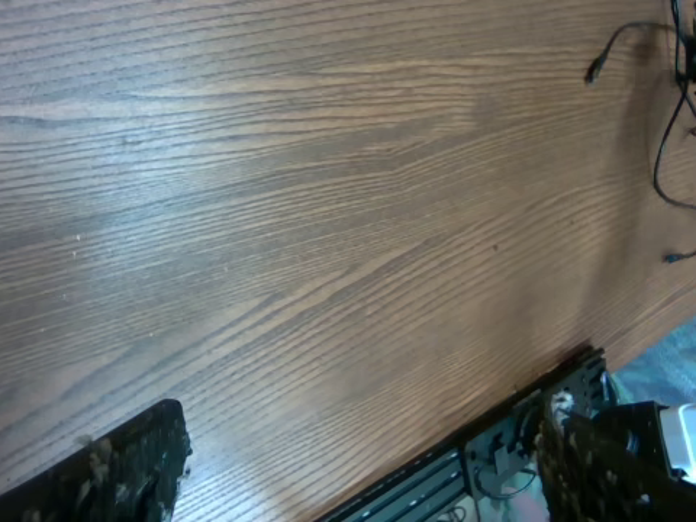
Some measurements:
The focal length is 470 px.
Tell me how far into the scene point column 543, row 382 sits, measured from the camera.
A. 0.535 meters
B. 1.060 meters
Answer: A
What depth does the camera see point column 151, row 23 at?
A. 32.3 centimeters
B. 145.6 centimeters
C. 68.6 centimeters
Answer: A
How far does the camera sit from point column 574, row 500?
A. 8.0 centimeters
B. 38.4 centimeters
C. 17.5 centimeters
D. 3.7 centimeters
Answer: A
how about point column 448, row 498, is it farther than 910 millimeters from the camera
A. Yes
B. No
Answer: B
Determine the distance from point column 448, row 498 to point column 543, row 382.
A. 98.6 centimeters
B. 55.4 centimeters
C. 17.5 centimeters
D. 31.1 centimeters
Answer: C
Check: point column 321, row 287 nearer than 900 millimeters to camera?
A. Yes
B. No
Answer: A
